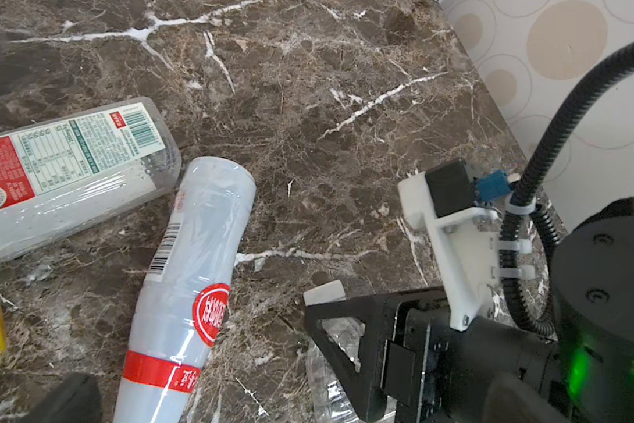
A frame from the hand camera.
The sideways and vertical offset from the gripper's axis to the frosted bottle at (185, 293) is 0.07 meters to the left and 0.08 meters down.
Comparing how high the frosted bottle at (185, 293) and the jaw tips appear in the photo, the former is higher.
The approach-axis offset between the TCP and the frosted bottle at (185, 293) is 0.12 meters.
